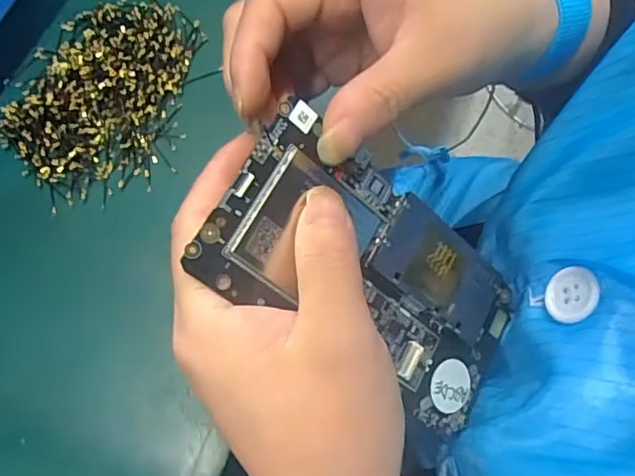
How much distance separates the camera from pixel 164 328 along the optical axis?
0.28m

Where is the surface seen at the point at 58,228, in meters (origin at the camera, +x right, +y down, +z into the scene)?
(-0.137, -0.005, 0.294)

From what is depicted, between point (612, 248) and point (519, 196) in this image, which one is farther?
point (519, 196)

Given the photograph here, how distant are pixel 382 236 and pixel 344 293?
0.144 feet

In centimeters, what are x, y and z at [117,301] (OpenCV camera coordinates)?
(-10.1, 3.2, 28.1)

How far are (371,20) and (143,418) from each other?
0.21 m

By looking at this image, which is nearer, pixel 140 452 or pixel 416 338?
pixel 416 338

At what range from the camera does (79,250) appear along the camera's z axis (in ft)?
0.95

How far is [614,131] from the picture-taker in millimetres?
205

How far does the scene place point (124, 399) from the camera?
0.894ft

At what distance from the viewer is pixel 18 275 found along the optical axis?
287mm

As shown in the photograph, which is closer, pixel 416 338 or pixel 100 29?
pixel 416 338

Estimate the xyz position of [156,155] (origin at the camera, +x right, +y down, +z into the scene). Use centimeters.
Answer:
(-8.9, -4.5, 30.8)

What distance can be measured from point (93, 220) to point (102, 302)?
46 millimetres

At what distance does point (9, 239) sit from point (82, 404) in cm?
9.5

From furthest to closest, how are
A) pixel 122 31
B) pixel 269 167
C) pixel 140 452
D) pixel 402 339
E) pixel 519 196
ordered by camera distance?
pixel 122 31 > pixel 140 452 > pixel 519 196 > pixel 402 339 > pixel 269 167

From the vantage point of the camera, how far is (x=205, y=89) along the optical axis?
31.9 cm

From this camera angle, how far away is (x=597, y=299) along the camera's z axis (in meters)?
0.18

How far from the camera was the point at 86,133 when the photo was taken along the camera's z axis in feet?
1.01

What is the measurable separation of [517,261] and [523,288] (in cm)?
1.4

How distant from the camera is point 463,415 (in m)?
0.21

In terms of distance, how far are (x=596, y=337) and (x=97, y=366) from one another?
22.3 cm

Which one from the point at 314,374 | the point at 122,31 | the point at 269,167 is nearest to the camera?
the point at 314,374
